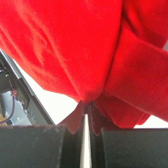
Input: What's the depth to the spot at pixel (52,103)? I need it in inches. Leave out the unit.
Output: 10.9
Input: From this vantage point, how far off is the spot at pixel (158,72)? I need it in inches. Leave out the unit.
Output: 3.0
Input: What's nearer the camera in this picture, the spot at pixel (84,74) or the spot at pixel (158,12)?
Output: spot at pixel (158,12)
Input: What depth does the camera see the spot at pixel (107,36) at? I need it in inches. Leave out the unit.
Output: 3.5
Input: Is the gap between the camera and the spot at pixel (132,71) smaller than 2.4 inches?
Output: no
Input: Guess how far the spot at pixel (137,59) is from the lens. I need it in inches. Leave out the unit.
Output: 3.2
Input: In the actual world, the spot at pixel (84,74) is how far from the spot at pixel (132,71)? I need it in inches. Leave out the unit.
Output: 1.3
Input: How far off is the spot at pixel (137,59) from the spot at pixel (52,103)? I need it in inches. Leave out the unit.
Output: 8.9
